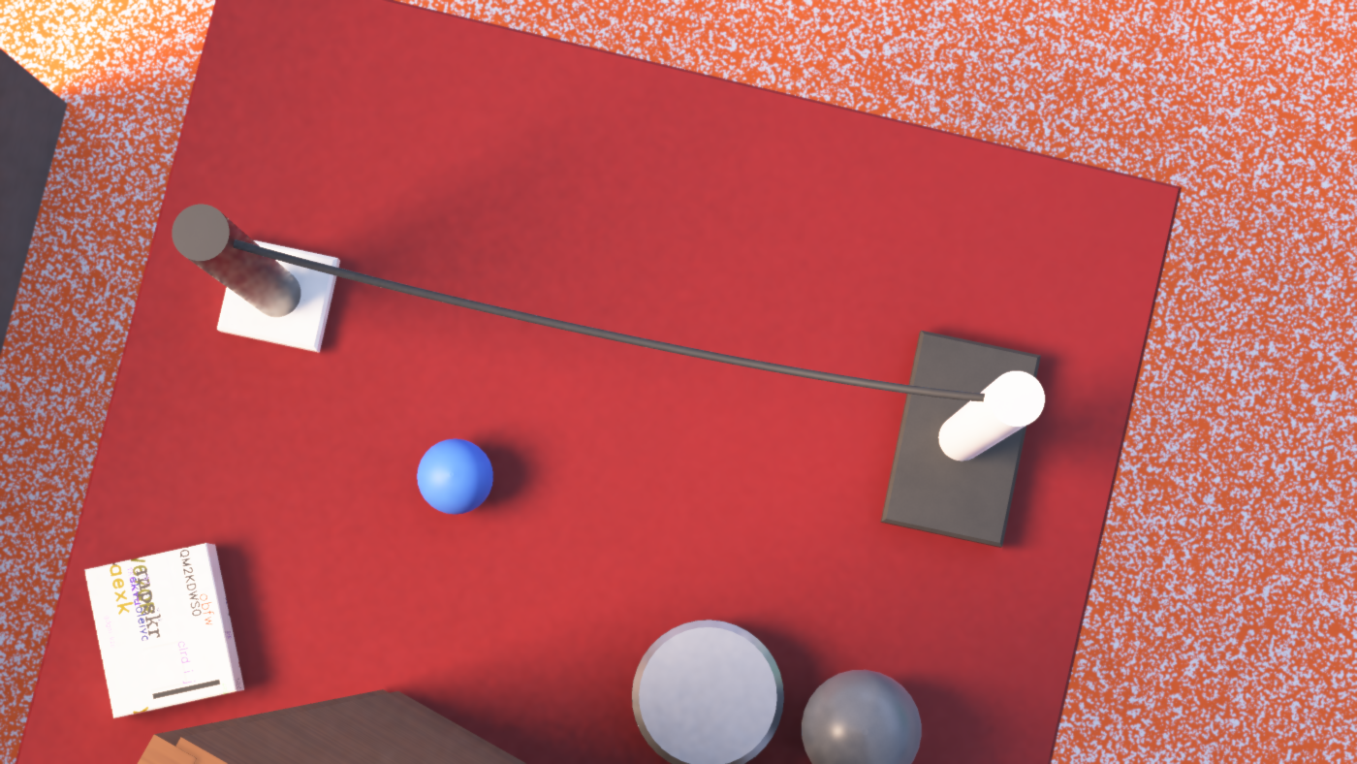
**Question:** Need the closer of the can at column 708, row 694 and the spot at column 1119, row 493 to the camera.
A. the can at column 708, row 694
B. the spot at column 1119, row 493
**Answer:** A

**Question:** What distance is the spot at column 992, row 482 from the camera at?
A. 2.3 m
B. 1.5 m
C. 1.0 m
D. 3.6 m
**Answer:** B

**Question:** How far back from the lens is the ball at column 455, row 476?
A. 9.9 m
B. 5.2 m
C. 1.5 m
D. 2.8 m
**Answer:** C

